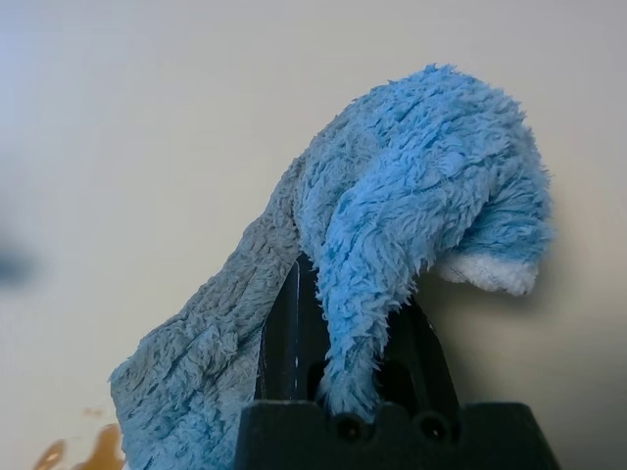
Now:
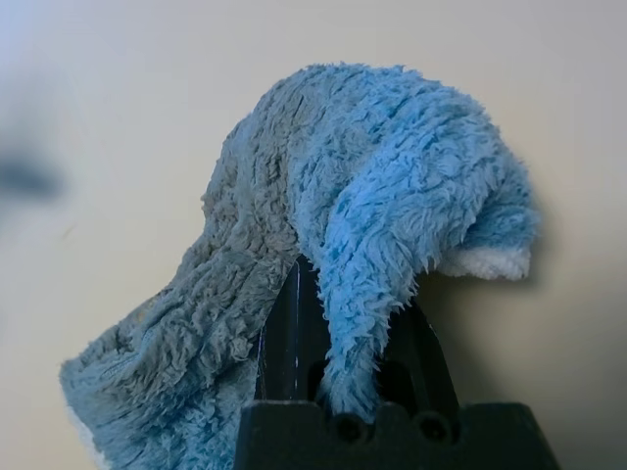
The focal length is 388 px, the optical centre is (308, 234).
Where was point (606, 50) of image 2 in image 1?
[599, 99]
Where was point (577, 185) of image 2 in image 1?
[614, 224]
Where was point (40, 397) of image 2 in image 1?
out of view
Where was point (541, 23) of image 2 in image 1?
[529, 79]
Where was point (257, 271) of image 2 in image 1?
moved
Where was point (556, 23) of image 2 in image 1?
[544, 79]
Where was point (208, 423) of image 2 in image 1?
moved
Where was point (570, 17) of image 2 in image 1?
[555, 73]
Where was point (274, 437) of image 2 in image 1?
on the gripper
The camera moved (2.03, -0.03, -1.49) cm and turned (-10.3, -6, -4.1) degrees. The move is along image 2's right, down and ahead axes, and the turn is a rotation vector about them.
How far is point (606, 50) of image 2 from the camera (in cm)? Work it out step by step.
In image 1: (599, 99)
Lens distortion: small
Without the rotation = (599, 99) rotated by (10.3, 6, 4.1) degrees = (712, 24)
Parallax in x = 712 - 606 = 106 px
Pixels from centre = 712 - 308 = 404 px
Depth = (focal length × move right - pixels from centre × move ahead) / parallax = (388 × 2.03 - 404 × (-1.49)) / 106 = (787.64 - (-601.96)) / 106 = 1389.6 / 106 = 13.1 cm
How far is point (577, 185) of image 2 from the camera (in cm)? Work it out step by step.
In image 1: (614, 224)
Lens distortion: small
Without the rotation = (614, 224) rotated by (10.3, 6, 4.1) degrees = (695, 175)
Parallax in x = 695 - 577 = 118 px
Pixels from centre = 695 - 308 = 387 px
Depth = (focal length × move right - pixels from centre × move ahead) / parallax = (388 × 2.03 - 387 × (-1.49)) / 118 = (787.64 - (-576.63)) / 118 = 1364.27 / 118 = 11.6 cm
